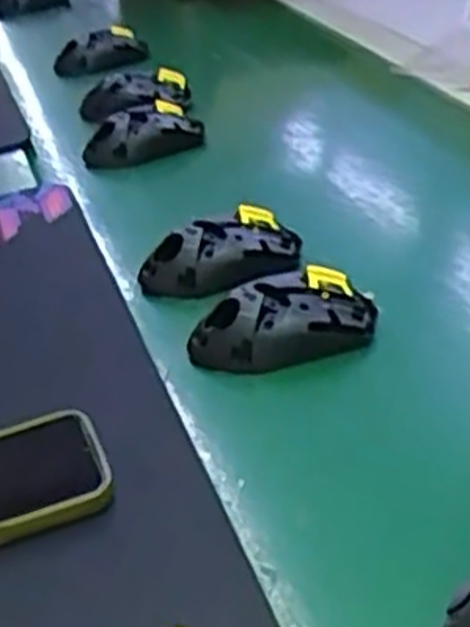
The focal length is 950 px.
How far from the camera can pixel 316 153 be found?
43.47 inches

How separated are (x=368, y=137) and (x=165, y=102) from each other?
0.728ft

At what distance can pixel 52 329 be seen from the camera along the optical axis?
2.001ft

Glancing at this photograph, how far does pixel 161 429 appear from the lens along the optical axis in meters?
0.506

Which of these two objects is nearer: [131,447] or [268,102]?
[131,447]

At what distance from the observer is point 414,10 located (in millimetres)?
1258

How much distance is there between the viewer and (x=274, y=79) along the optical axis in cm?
114.2

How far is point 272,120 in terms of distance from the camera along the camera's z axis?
3.779 ft

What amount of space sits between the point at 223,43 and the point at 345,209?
0.893 feet

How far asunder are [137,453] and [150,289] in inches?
7.92

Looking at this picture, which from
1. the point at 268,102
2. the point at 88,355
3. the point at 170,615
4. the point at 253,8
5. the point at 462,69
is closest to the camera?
the point at 170,615

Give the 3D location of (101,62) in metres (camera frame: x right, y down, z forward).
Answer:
(-0.149, -0.278, 1.093)

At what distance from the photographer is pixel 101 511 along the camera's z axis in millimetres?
463

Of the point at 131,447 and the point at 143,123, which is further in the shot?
the point at 143,123

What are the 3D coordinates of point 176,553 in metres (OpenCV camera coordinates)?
(-0.027, 0.111, 0.430)

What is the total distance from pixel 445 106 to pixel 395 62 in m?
0.151

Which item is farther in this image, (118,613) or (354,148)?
(354,148)

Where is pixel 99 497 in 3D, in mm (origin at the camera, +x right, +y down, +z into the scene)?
(-67, 91, 466)

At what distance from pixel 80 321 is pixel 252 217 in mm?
162

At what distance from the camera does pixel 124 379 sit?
1.791 feet

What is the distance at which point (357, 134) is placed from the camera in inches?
40.86

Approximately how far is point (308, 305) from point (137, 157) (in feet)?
1.195

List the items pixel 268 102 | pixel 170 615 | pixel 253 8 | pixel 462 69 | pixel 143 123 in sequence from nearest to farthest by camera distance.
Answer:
pixel 170 615, pixel 143 123, pixel 462 69, pixel 268 102, pixel 253 8
